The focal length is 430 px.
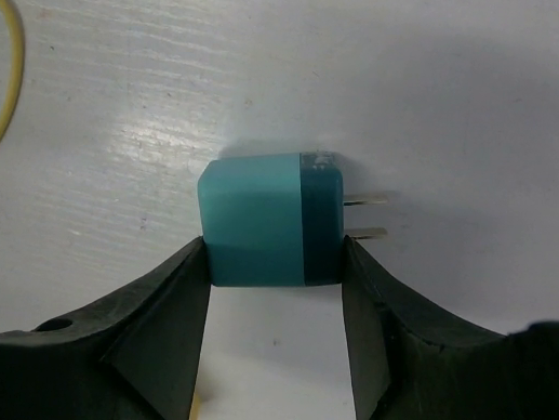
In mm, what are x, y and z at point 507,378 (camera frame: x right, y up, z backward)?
(21, -16, -39)

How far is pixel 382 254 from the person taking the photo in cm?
16.4

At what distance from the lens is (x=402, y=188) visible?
153mm

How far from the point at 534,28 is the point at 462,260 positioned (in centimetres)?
8.4

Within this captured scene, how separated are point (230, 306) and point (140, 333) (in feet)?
0.329

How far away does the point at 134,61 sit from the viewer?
14.3 centimetres

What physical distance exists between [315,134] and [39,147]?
10.1cm

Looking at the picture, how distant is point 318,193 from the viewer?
0.421ft

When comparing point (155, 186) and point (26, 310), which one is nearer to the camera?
point (155, 186)

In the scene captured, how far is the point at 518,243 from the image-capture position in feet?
0.518

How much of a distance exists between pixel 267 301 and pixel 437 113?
0.319 feet

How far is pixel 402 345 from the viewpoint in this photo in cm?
6.8

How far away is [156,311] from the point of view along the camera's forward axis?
0.088 metres

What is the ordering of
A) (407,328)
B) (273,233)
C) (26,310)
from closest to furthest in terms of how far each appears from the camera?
(407,328) < (273,233) < (26,310)

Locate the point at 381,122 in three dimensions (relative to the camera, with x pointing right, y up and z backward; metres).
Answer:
(0.035, 0.030, -0.145)

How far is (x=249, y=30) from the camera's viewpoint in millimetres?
137

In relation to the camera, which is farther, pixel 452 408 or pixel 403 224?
pixel 403 224

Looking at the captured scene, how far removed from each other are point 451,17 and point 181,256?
11.2 centimetres

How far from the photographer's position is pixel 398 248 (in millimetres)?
162

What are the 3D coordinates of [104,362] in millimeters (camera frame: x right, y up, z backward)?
(-26, -23, -65)

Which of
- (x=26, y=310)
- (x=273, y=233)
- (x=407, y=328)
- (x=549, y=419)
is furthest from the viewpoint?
(x=26, y=310)

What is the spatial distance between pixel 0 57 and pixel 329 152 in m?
0.118
